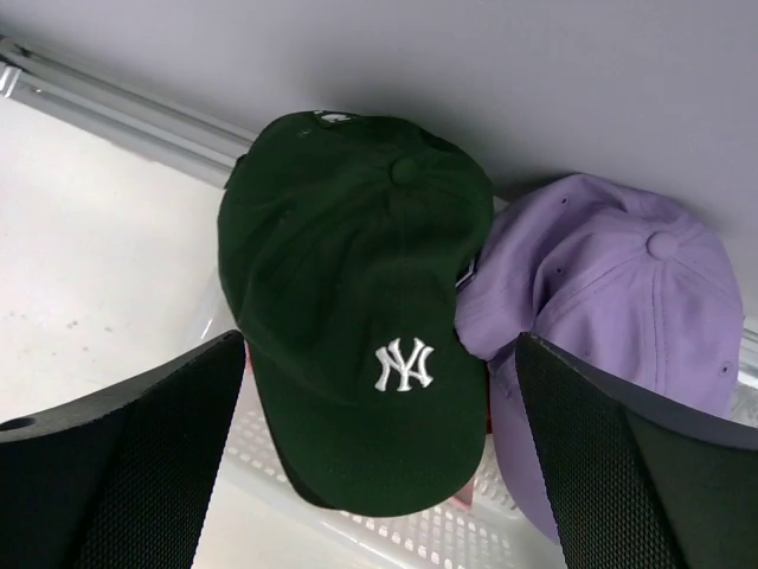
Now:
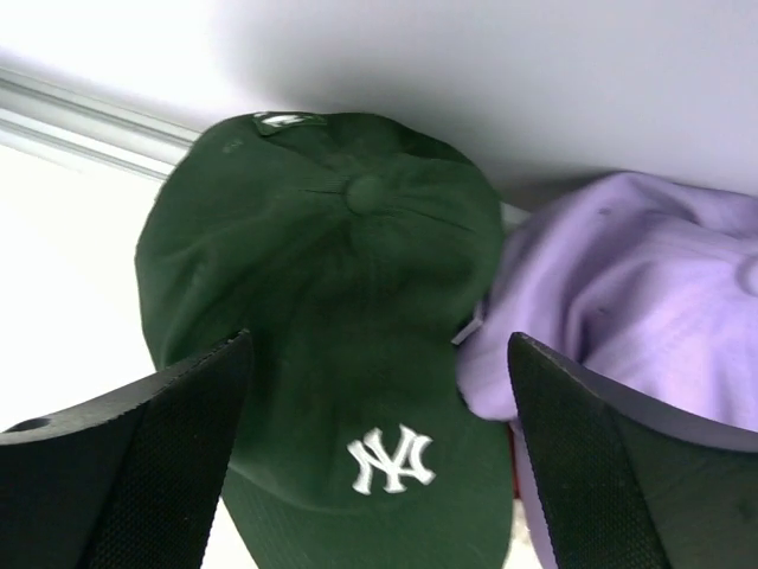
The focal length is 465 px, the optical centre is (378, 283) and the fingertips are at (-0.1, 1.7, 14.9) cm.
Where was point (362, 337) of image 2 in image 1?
[395, 270]
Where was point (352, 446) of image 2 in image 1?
[379, 351]
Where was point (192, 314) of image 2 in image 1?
[273, 248]
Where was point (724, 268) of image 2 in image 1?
[638, 239]
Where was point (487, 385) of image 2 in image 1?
[474, 322]
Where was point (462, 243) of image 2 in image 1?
[465, 211]
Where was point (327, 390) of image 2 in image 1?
[368, 306]
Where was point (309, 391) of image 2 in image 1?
[356, 306]
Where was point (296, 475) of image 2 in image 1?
[334, 373]
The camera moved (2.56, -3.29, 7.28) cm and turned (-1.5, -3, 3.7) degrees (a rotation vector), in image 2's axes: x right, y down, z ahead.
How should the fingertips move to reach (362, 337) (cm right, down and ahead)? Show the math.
Match in image 1: (395, 270)
Lens distortion: small
With the camera's turn undone = (395, 270) rotated by (1.5, 3, -3.7) degrees = (418, 256)
Parallax in y = 256 - 337 = -81 px
Pixels from centre = 256 - 283 = -27 px
Depth = (focal length × move down - pixels from centre × move ahead) / parallax = (465 × (-3.29) - (-27) × 7.28) / (-81) = (-1529.85 - (-196.56)) / (-81) = -1333.29 / (-81) = 16.5 cm
Right of the camera = (x - centre x) × depth / focal length = (362 - 378) × 16.5 / 465 = -0.6 cm
Down from the camera = (y - centre y) × depth / focal length = (337 - 283) × 16.5 / 465 = 1.9 cm
Offset = (right, down, depth) - fingertips = (-0.6, 1.9, 16.5) - (-0.1, 1.7, 14.9) = (-0.5, 0.2, 1.6) cm
Between the fingers? maybe
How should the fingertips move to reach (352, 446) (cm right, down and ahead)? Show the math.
Match in image 1: (379, 351)
Lens distortion: small
With the camera's turn undone = (379, 351) rotated by (1.5, 3, -3.7) degrees = (407, 338)
Parallax in y = 338 - 446 = -108 px
Pixels from centre = 338 - 283 = 55 px
Depth = (focal length × move down - pixels from centre × move ahead) / parallax = (465 × (-3.29) - 55 × 7.28) / (-108) = (-1529.85 - 400.4) / (-108) = -1930.25 / (-108) = 17.9 cm
Right of the camera = (x - centre x) × depth / focal length = (352 - 378) × 17.9 / 465 = -1.0 cm
Down from the camera = (y - centre y) × depth / focal length = (446 - 283) × 17.9 / 465 = 6.3 cm
Offset = (right, down, depth) - fingertips = (-1.0, 6.3, 17.9) - (-0.1, 1.7, 14.9) = (-0.9, 4.6, 3.0) cm
Between the fingers? no
